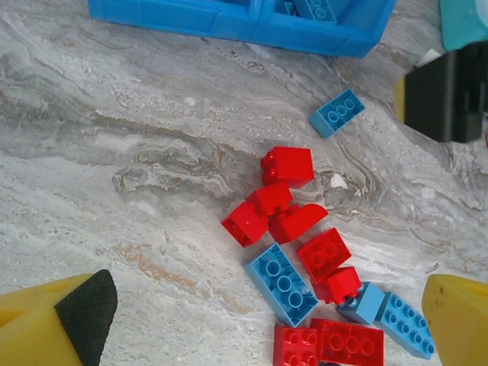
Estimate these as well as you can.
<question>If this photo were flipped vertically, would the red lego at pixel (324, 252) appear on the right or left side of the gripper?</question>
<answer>Right</answer>
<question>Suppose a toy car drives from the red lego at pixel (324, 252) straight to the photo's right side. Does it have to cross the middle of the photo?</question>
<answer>No</answer>
